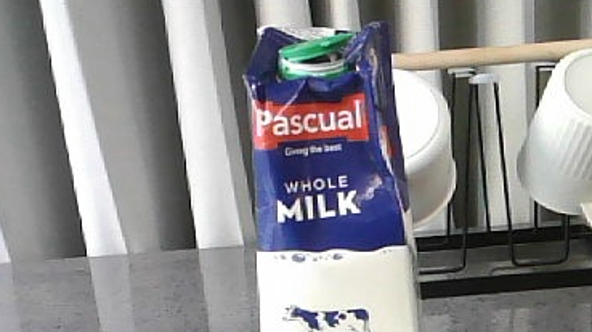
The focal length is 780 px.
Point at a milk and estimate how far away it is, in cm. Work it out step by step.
Position in the image: (336, 252)
Opposite edges: (259, 246), (411, 236)
Span in pixels = √((411 - 259)² + (246 - 236)²) = 152 px
Real span ≈ 6.5 cm
Depth = focal length · real span / span in pixels = 780 · 6.5 / 152 = 33.4 cm
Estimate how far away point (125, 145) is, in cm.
73.7
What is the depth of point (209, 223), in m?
0.763
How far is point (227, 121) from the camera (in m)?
0.729
